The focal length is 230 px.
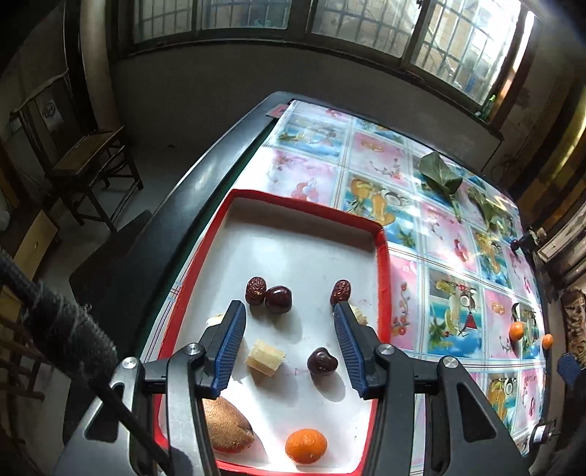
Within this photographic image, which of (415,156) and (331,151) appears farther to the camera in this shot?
(415,156)

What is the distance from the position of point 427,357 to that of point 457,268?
16.7 centimetres

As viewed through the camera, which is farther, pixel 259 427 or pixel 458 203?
pixel 458 203

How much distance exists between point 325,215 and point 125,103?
1.84 metres

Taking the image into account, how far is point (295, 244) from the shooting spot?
0.27 m

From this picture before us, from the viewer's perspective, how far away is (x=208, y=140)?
138.7 centimetres

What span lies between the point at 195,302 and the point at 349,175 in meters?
0.31

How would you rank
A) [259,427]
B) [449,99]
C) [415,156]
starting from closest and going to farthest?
[259,427] → [415,156] → [449,99]

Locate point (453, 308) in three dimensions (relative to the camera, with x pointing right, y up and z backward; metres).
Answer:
(0.238, -0.089, -0.258)

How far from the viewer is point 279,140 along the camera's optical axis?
40.1 centimetres

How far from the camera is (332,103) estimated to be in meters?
0.54

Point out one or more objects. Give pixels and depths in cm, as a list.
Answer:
- tabletop (205, 182): 30.7 cm
- tray (383, 264): 25.4 cm
- glossy fruit-print cloth (450, 252): 31.3 cm

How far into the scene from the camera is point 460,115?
857mm

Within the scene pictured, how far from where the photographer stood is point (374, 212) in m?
0.33

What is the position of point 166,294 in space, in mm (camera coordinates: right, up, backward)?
(-137, -52, -219)

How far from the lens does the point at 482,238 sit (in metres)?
0.36

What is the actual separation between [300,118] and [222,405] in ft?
1.71

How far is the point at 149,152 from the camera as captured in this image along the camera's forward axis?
1.48 m
